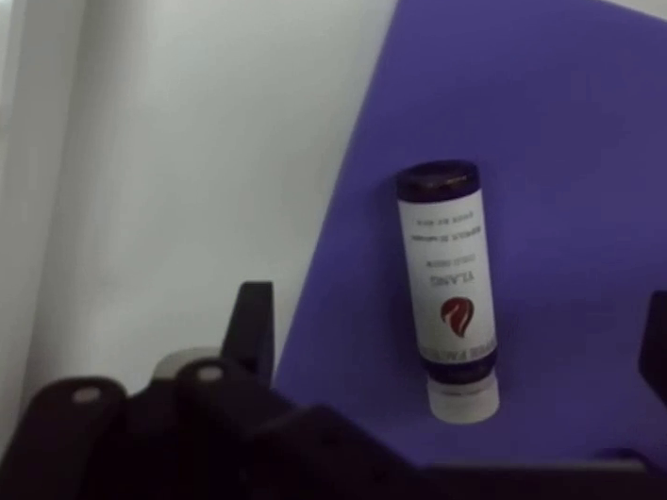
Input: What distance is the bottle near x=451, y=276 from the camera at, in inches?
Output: Its depth is about 7.7 in.
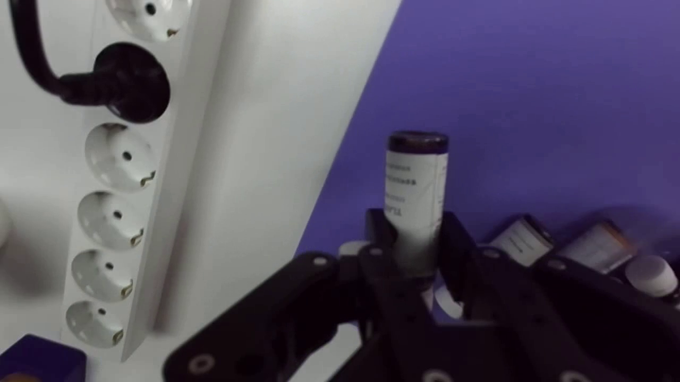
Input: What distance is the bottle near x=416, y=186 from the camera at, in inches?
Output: Its depth is about 5.8 in.
